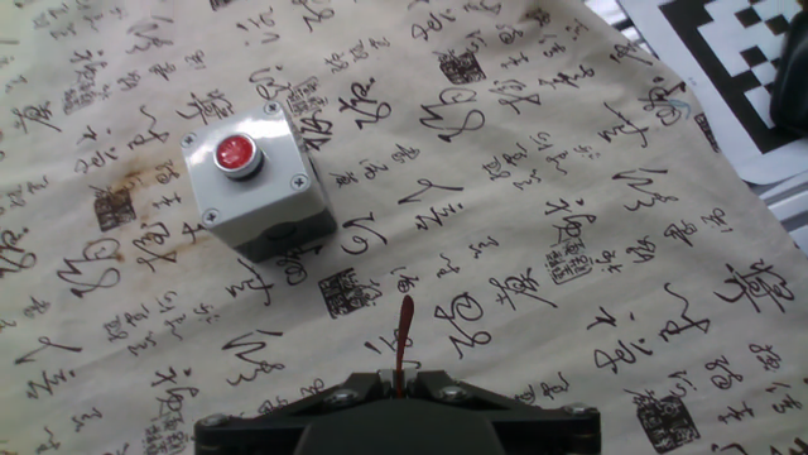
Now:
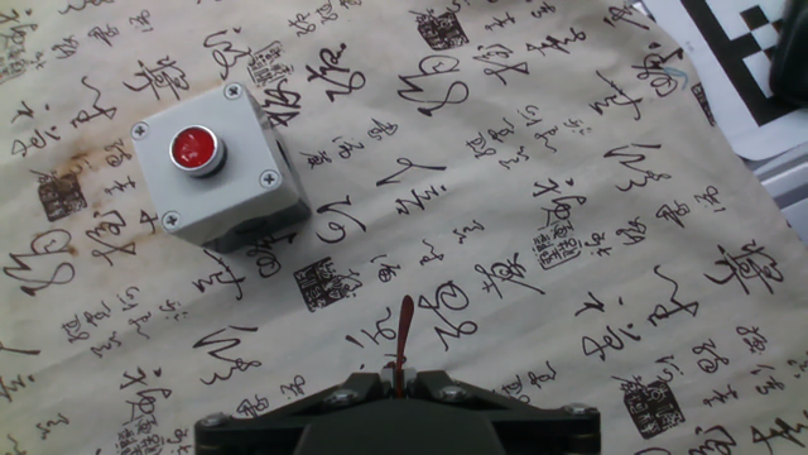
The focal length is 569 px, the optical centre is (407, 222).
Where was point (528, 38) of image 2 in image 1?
[540, 74]
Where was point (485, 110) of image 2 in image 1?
[500, 136]
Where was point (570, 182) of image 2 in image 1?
[580, 202]
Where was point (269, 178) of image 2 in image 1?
[299, 182]
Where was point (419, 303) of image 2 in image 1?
[435, 313]
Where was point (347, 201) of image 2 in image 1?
[371, 217]
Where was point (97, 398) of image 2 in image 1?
[130, 394]
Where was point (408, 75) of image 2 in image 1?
[429, 104]
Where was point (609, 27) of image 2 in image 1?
[615, 63]
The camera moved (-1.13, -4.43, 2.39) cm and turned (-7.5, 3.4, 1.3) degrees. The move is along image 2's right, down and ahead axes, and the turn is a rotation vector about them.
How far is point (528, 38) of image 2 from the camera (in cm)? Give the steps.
Same point in image 1: (540, 74)
Lens distortion: small
Corrected for the turn = (540, 74) rotated by (7.5, -3.4, -1.3) degrees = (506, -9)
Parallax in y = -9 - 38 = -47 px
Pixels from centre = -9 - 222 = -231 px
Depth = (focal length × move down - pixels from centre × move ahead) / parallax = (569 × (-4.43) - (-231) × 2.39) / (-47) = (-2520.67 - (-552.09)) / (-47) = -1968.58 / (-47) = 41.9 cm
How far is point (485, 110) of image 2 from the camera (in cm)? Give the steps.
Same point in image 1: (500, 136)
Lens distortion: small
Corrected for the turn = (500, 136) rotated by (7.5, -3.4, -1.3) degrees = (465, 57)
Parallax in y = 57 - 110 = -53 px
Pixels from centre = 57 - 222 = -165 px
Depth = (focal length × move down - pixels from centre × move ahead) / parallax = (569 × (-4.43) - (-165) × 2.39) / (-53) = (-2520.67 - (-394.35)) / (-53) = -2126.32 / (-53) = 40.1 cm
